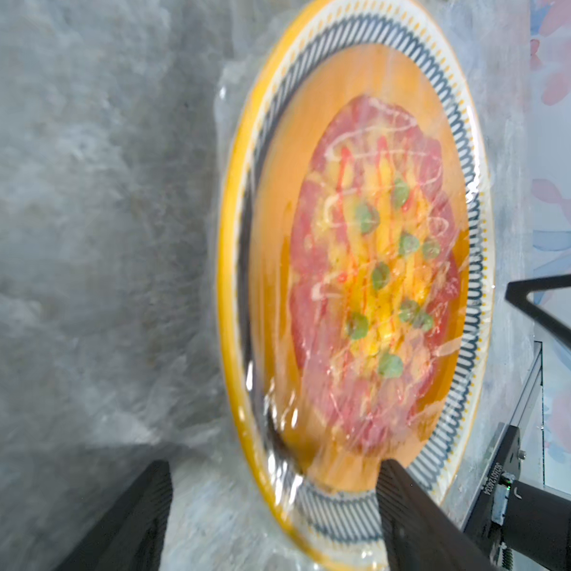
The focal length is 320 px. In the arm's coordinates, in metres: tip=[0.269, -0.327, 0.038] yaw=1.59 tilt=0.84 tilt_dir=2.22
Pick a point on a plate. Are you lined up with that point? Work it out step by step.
Plate: pixel (360, 108)
Spot straight below the gripper: (247, 452)
Error right in the picture ≈ 0.049 m
Error up in the picture ≈ 0.119 m
Picture right, in the arm's axes = (cos(yaw), sin(yaw)) = (cos(1.59), sin(1.59)) = (-0.019, 1.000)
Picture up, in the arm's axes = (-sin(yaw), cos(yaw)) = (-1.000, -0.019)
Move = error right × picture right + error up × picture up = 0.049 × (-0.019, 1.000) + 0.119 × (-1.000, -0.019) = (-0.120, 0.047) m
Goal = tip + move = (0.269, -0.327) + (-0.120, 0.047) = (0.149, -0.280) m
Length of the move = √((-0.120)² + 0.047²) = 0.129 m
Lined up (within 0.02 m)? 0.129 ≥ 0.02, so no
